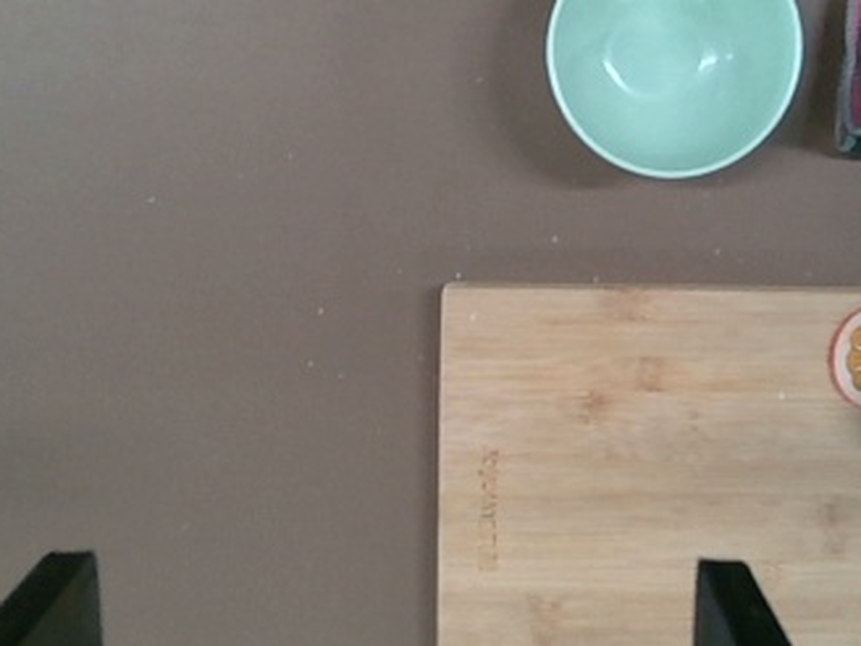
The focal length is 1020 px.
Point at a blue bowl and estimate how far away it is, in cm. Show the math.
Position in the image: (673, 24)
Endpoints: (547, 48), (801, 48)
Apparent span = 801 - 547 = 254 px
Actual span ≈ 12.0 cm
Distance from the camera = focal length × actual span / apparent span = 1020 × 12.0 / 254 = 48.2 cm
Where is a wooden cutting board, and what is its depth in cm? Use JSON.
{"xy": [633, 434], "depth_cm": 53.7}
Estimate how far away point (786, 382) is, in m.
0.535
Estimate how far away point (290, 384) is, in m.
0.547
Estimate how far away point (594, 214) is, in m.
0.538
